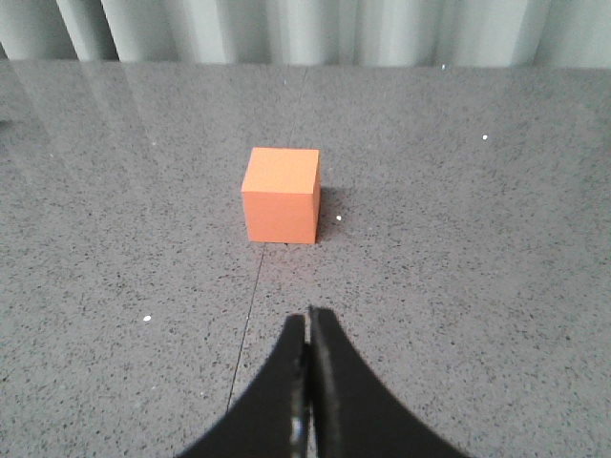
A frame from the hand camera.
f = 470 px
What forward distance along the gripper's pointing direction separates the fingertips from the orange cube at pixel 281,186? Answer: Measured along the approach axis, the fingertips are short of the orange cube at pixel 281,186 by 27.4 centimeters.
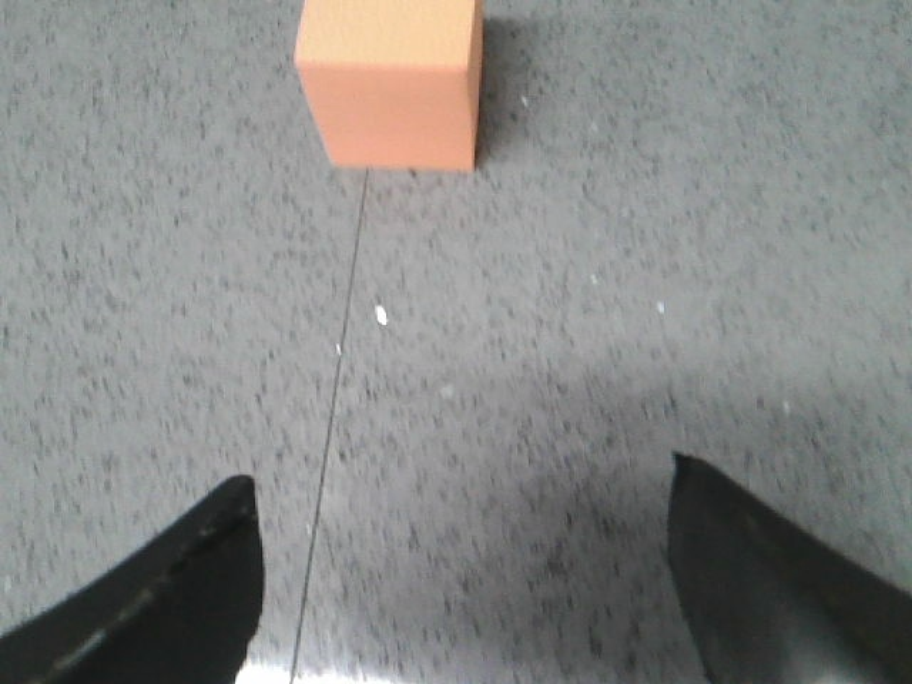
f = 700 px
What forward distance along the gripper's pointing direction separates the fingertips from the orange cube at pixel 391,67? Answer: Measured along the approach axis, the fingertips are short of the orange cube at pixel 391,67 by 15.7 centimeters.
